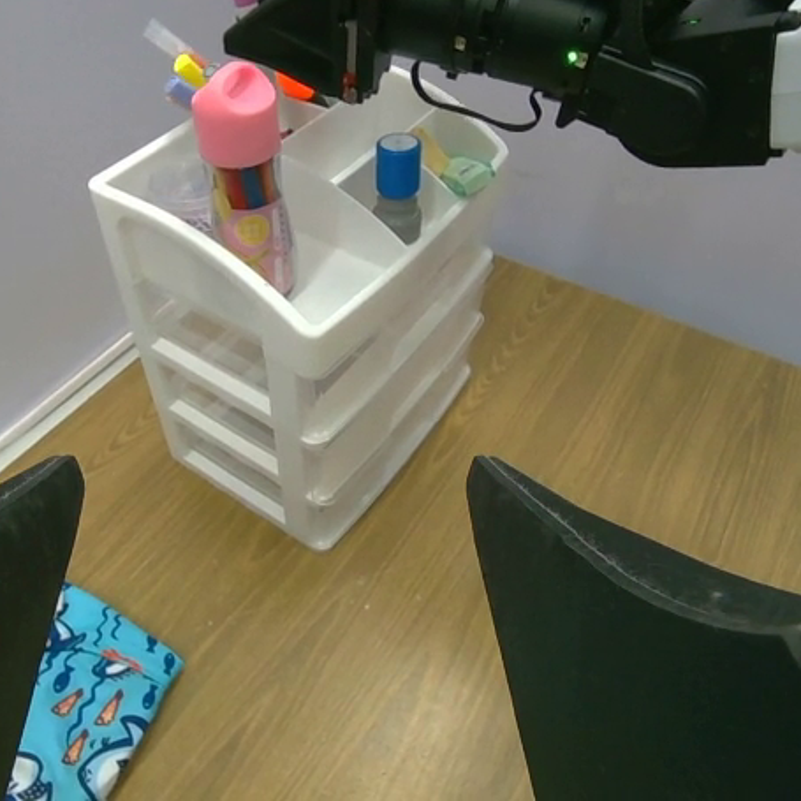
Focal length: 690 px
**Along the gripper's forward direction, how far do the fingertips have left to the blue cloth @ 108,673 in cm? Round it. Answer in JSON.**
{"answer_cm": 6}

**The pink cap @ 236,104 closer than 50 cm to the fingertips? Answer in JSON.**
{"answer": true}

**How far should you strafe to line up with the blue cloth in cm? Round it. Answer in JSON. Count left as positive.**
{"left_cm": 12}

